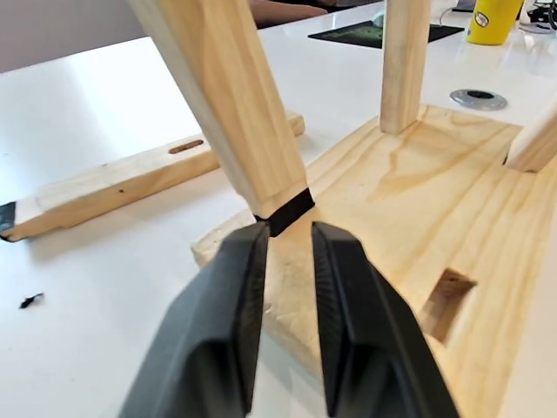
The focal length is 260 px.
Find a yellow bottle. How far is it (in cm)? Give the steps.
Position in the image: (493, 19)
Endpoints: (473, 15), (513, 26)
Size in pixels = √((513 - 473)² + (26 - 15)²) = 41 px
Physical size ≈ 7.3 cm
Depth = focal length × physical size / size in pixels = 260 × 7.3 / 41 = 46.3 cm
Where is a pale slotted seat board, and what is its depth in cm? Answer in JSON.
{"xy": [428, 198], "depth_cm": 15.4}
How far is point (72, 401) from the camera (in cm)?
11.3
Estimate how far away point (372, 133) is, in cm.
21.5
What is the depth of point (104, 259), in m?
0.169
